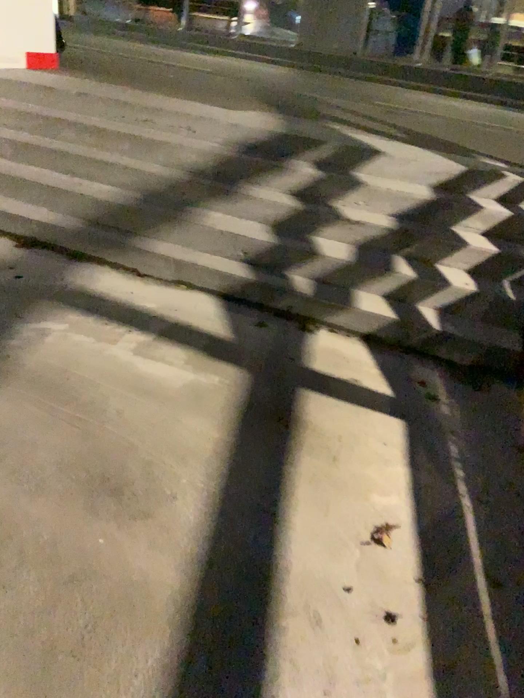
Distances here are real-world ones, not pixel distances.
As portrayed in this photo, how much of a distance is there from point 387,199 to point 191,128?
1.68 metres

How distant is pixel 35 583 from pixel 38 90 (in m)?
4.41

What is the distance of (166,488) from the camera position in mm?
2023

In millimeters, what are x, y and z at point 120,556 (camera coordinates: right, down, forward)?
(-421, 642, 1724)

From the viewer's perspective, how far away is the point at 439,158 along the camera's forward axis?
13.3 feet

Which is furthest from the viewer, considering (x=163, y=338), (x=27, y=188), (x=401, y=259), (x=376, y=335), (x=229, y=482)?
(x=27, y=188)

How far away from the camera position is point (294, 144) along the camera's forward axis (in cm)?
416

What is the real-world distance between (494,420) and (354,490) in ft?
3.12

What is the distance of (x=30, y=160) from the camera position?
426 cm

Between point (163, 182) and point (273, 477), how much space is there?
8.60 ft

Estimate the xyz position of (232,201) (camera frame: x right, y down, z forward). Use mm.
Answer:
(-196, -944, 3900)

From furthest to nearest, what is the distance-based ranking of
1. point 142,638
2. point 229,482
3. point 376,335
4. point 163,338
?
point 376,335 > point 163,338 > point 229,482 > point 142,638

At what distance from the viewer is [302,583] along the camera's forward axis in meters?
1.74

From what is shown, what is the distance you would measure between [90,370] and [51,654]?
1383mm

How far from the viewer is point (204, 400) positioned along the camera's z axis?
254cm

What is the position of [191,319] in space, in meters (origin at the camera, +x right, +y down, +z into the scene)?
(-0.39, -0.13, 3.23)

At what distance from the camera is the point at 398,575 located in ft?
5.95

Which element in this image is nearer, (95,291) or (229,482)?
(229,482)

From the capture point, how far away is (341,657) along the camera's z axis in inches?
60.6

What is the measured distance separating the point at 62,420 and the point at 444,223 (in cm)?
259

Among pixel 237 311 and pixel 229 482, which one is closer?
pixel 229 482

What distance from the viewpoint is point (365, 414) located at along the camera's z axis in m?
2.61

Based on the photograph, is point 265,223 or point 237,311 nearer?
point 237,311
